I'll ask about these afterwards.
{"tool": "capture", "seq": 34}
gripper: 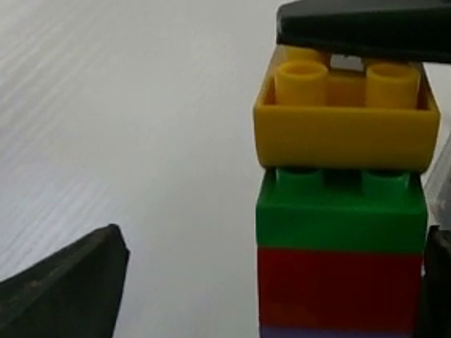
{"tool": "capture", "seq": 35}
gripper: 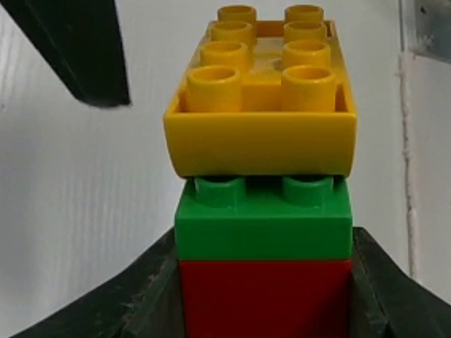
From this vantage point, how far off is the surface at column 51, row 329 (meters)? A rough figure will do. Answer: 0.09 m
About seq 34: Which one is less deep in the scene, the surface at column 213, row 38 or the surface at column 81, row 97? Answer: The surface at column 81, row 97
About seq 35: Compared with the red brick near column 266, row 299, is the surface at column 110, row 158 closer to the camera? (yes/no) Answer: No
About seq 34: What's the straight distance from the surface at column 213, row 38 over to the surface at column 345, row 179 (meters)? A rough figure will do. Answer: 0.25 m
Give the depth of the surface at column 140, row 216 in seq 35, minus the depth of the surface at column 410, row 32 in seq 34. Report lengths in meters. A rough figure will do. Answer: 0.26 m
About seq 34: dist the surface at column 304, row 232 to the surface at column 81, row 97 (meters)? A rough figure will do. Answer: 0.20 m
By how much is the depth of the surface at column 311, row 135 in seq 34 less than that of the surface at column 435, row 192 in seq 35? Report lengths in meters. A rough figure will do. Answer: 0.34 m
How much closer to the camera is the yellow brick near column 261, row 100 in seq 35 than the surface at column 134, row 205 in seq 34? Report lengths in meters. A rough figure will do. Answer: 0.21 m
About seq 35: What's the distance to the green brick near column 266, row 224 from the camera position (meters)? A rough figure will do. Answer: 0.11 m
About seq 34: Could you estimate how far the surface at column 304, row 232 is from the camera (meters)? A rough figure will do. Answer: 0.11 m
